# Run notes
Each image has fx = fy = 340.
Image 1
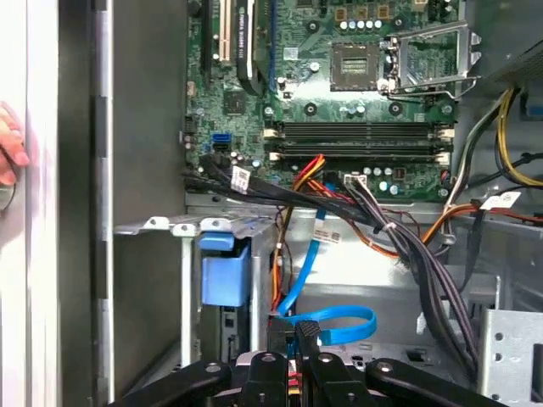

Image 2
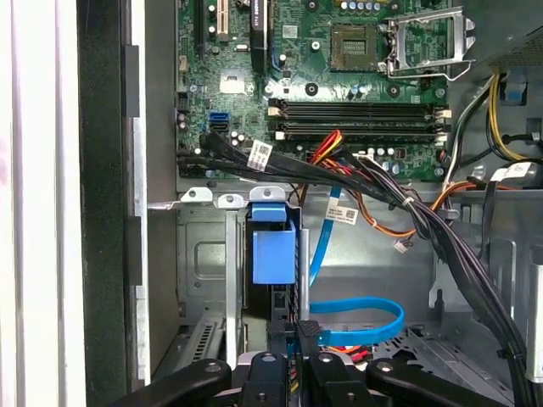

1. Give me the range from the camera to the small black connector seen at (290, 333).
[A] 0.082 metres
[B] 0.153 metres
B
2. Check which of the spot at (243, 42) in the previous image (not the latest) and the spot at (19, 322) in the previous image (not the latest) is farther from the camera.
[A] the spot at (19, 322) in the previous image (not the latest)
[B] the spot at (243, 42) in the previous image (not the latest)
A
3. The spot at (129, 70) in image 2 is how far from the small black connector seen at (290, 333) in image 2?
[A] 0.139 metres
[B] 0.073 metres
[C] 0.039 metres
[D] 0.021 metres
A
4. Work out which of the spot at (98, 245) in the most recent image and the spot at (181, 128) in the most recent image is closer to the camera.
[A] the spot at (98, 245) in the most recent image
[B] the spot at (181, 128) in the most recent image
A
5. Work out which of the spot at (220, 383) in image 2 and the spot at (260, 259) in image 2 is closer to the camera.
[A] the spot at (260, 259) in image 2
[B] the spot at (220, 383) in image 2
B
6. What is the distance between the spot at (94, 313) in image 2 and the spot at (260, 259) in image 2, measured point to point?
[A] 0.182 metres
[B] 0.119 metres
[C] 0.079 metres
C
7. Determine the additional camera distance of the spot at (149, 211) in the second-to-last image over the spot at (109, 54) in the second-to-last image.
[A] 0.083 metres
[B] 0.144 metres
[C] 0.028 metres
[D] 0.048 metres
A
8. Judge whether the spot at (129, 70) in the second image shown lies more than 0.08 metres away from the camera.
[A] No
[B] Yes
B
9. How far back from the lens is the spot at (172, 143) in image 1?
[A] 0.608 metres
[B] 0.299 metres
B
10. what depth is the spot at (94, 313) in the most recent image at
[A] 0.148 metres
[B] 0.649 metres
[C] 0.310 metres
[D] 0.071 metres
A
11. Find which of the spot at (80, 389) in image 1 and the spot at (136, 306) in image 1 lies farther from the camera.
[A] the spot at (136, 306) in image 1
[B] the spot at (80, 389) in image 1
A
